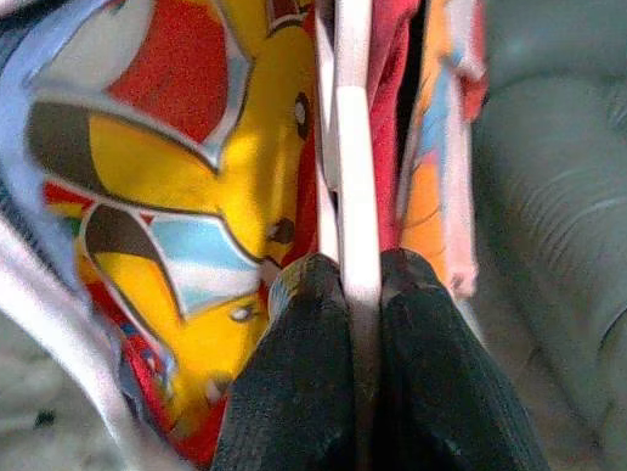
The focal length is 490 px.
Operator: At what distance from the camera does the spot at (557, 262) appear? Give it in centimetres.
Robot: 65.6 cm
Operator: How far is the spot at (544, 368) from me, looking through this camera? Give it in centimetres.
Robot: 88.7 cm
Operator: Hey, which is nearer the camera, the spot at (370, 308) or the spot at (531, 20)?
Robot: The spot at (370, 308)
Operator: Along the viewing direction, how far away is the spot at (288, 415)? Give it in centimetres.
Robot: 5.8 cm
